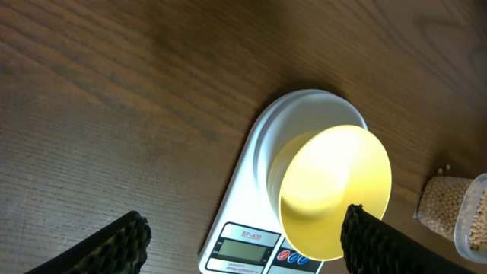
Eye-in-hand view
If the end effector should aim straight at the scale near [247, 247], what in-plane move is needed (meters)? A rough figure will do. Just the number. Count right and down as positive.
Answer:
0.00, 0.14
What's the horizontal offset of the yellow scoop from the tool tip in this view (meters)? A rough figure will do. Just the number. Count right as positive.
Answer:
0.10
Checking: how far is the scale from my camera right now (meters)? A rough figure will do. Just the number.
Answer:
0.26
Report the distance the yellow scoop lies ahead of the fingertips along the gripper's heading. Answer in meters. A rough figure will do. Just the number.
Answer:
0.15
